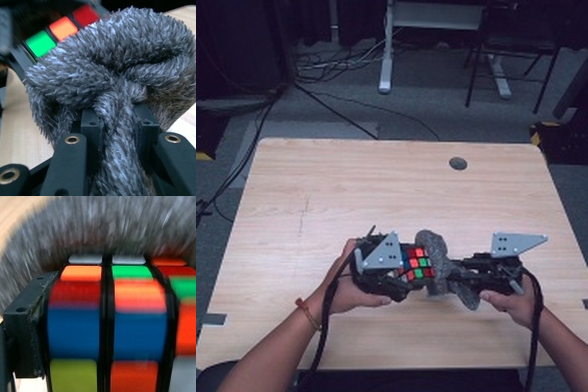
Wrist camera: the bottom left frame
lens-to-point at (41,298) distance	8.3 cm.
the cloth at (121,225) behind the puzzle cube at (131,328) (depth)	2.7 cm.
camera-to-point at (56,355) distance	7.5 cm.
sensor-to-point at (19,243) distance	10.9 cm.
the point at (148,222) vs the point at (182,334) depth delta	2.5 cm.
